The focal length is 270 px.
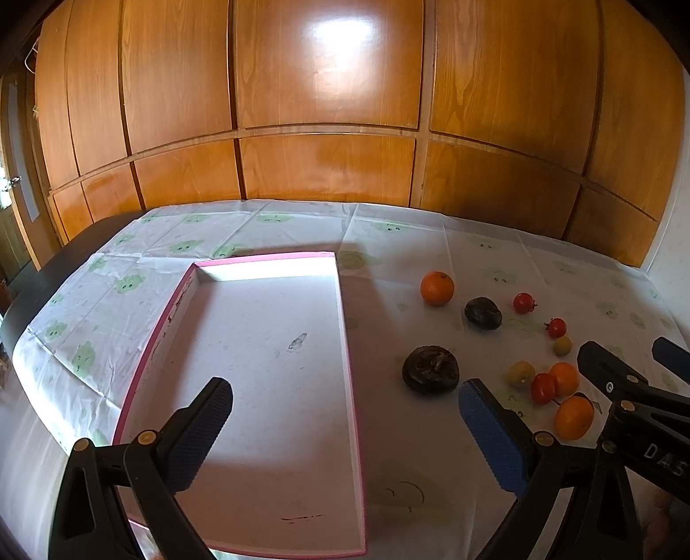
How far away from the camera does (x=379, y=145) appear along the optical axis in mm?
475

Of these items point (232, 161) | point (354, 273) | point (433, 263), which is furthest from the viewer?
point (232, 161)

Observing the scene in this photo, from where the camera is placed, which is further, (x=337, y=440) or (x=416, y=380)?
(x=416, y=380)

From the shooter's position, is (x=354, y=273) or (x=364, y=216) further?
(x=364, y=216)

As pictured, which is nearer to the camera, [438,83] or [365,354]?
[365,354]

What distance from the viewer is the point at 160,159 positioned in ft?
1.770

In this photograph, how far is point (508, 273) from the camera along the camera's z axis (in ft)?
1.190

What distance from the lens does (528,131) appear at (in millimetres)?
381

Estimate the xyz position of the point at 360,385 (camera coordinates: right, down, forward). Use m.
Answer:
(0.013, 0.088, 0.215)

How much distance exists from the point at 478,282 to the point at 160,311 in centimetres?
41.8

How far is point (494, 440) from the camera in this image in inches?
2.65

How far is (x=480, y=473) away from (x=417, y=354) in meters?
0.116

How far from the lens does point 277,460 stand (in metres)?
0.158

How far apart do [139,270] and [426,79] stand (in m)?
0.598

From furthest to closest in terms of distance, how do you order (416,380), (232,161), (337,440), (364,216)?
1. (232,161)
2. (364,216)
3. (416,380)
4. (337,440)

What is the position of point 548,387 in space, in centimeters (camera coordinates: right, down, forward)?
(18.9, 9.5, 18.5)

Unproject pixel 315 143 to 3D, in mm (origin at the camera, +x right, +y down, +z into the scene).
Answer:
(-58, -272, 490)

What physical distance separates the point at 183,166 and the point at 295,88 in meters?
0.342

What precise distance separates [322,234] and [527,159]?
0.436 m

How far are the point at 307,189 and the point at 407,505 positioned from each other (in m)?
0.556

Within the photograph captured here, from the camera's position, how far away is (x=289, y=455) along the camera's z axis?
0.162 metres

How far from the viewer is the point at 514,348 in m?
0.249

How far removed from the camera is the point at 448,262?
373mm
